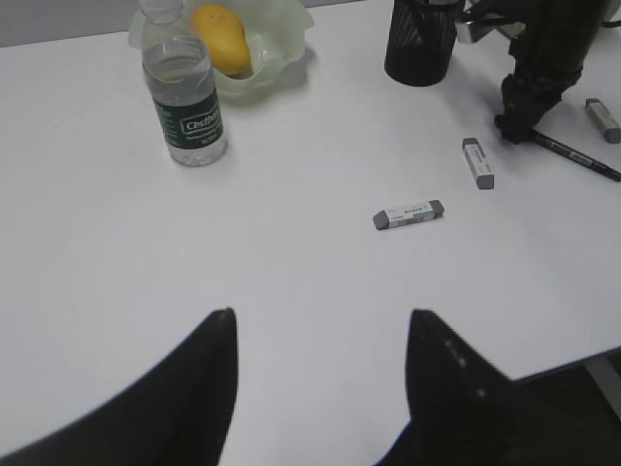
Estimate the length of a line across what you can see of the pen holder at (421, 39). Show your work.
Physical size: about 7.4 cm
Opposite edges: (389, 35), (453, 45)
Apparent size = sqrt((453 - 389)^2 + (45 - 35)^2) = 65 px
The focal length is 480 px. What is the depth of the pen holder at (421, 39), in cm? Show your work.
Distance = focal length * physical size / apparent size = 480 * 7.4 / 65 = 54.6 cm
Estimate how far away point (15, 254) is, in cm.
41.2
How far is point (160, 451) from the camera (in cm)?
6.7
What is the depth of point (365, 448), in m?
0.318
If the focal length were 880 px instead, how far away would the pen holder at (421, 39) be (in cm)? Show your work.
Distance = focal length * physical size / apparent size = 880 * 7.4 / 65 = 100.2 cm
